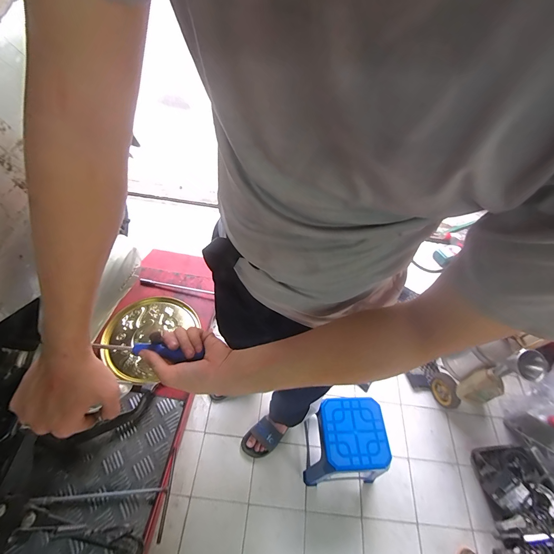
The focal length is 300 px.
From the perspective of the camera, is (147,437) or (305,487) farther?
(305,487)

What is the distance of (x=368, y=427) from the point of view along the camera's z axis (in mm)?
971

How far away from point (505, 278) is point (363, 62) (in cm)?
17.6

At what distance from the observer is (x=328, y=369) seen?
1.114ft

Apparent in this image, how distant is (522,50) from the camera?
13.0 cm

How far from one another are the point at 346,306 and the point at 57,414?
0.364 meters

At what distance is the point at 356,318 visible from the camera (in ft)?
1.165

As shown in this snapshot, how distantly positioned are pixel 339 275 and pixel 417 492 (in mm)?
1111

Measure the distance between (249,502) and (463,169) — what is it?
1.164m

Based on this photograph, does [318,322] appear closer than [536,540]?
Yes

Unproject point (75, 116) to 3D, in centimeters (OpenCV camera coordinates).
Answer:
(-16.4, -13.0, 24.6)

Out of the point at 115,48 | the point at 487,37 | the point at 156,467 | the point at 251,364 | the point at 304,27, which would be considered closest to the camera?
the point at 487,37

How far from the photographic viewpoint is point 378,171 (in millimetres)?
211

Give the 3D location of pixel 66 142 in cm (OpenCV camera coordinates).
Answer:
(-17.6, -11.2, 25.3)

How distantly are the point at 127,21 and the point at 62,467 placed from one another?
0.807 meters

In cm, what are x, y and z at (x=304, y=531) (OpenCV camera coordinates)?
(8.6, 80.4, 95.7)

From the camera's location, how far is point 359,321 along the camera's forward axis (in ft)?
1.143

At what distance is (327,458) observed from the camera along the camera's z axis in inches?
35.88

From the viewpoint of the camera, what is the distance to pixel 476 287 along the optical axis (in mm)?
245

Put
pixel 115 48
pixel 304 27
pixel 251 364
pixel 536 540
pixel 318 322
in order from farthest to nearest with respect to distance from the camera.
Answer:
pixel 536 540 > pixel 318 322 > pixel 251 364 > pixel 115 48 > pixel 304 27

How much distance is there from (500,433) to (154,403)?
127.2cm

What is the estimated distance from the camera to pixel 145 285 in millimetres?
942
